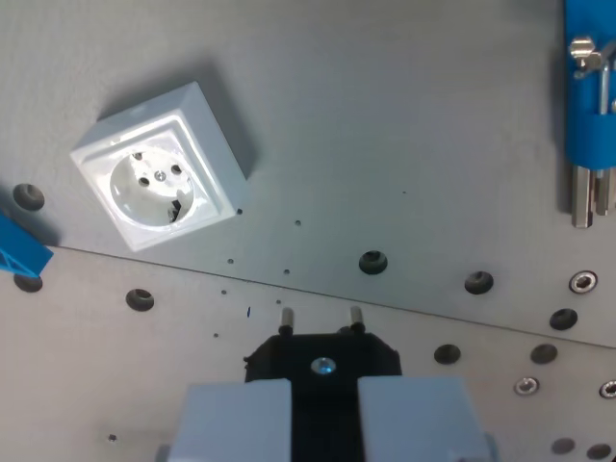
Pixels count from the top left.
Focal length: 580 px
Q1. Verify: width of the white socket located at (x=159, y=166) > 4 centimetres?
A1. Yes.

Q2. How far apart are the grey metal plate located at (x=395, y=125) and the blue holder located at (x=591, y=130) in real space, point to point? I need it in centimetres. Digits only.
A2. 10.2

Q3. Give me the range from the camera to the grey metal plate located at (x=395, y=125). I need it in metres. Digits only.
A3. 0.328

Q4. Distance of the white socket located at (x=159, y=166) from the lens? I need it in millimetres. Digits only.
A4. 300

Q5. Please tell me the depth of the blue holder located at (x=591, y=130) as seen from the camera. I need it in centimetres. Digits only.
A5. 30.9

